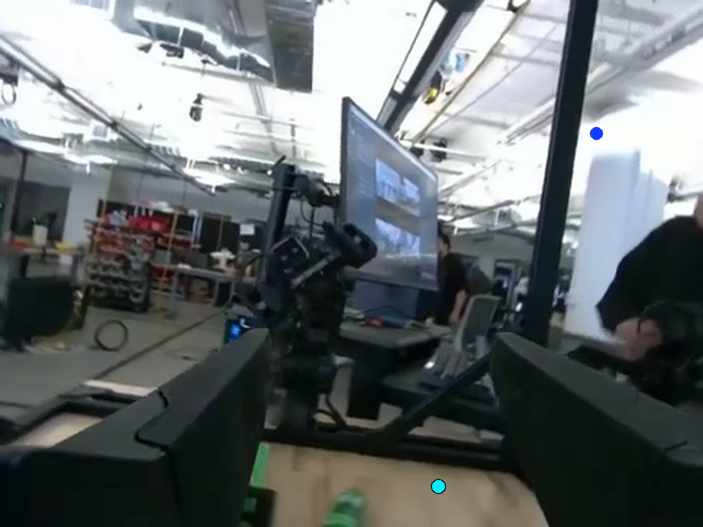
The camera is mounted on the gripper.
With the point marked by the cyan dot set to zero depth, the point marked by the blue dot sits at 3.07 metres.
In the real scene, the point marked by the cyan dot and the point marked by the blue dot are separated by 3.80 metres, point to point.
